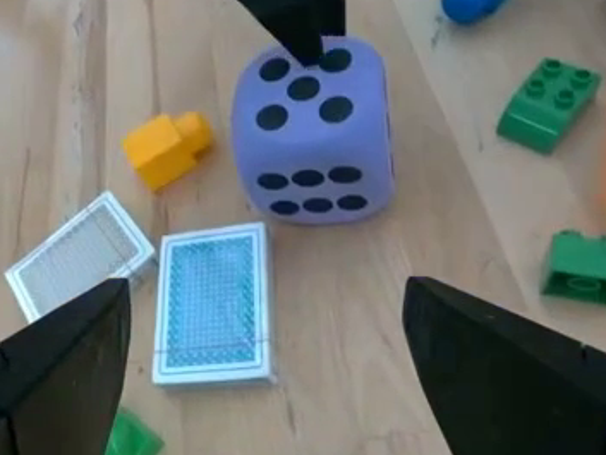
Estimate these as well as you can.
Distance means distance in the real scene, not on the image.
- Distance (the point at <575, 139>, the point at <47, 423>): 33 centimetres
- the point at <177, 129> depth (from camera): 36 centimetres
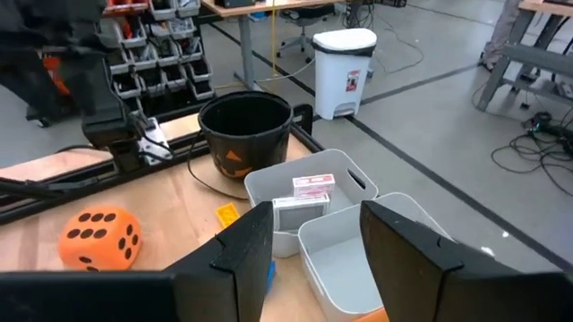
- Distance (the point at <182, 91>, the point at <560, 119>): 300 centimetres
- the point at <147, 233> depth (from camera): 50 centimetres
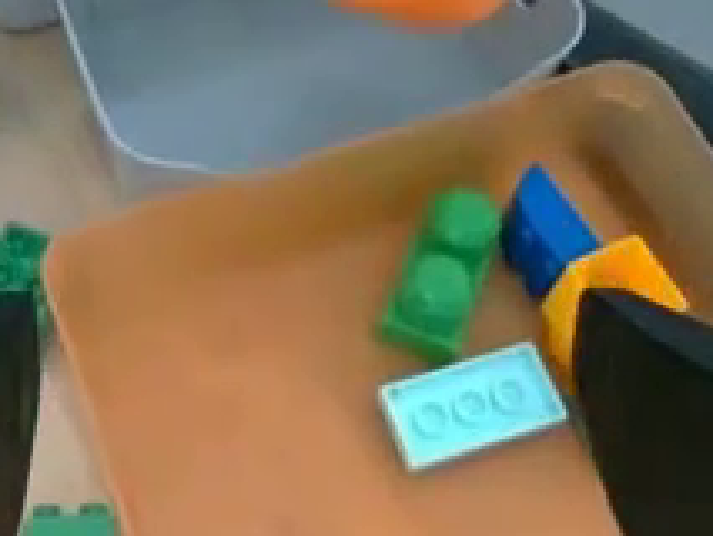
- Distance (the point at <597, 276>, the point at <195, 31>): 21 centimetres
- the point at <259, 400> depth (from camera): 42 centimetres
